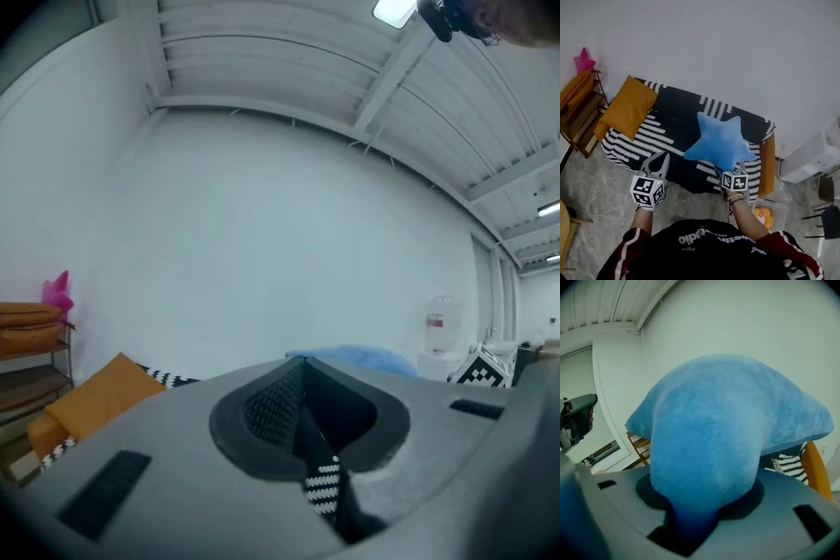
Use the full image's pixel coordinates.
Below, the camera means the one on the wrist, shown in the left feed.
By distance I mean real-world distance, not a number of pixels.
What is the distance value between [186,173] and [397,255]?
1686mm

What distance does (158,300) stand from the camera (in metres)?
0.839

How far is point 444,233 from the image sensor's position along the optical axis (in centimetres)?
125.5

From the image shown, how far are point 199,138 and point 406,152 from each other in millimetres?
1899

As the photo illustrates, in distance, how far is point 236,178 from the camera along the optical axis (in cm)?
101.1

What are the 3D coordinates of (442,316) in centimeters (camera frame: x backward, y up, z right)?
(-89.2, -29.1, 122.5)

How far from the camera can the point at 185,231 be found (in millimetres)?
916

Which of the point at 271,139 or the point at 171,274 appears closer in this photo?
the point at 171,274

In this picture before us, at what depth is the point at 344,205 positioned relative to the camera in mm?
1091

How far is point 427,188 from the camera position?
52.05 inches

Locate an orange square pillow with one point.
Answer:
(95, 398)

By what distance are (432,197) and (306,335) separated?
209.6 centimetres

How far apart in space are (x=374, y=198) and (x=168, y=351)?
5.928 ft

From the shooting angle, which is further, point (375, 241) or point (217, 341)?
point (375, 241)

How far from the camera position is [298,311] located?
3.065 ft

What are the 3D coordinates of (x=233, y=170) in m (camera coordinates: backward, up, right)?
(-1.017, 0.763, -0.340)

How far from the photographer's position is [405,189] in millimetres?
1240

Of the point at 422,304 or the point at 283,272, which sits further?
the point at 422,304
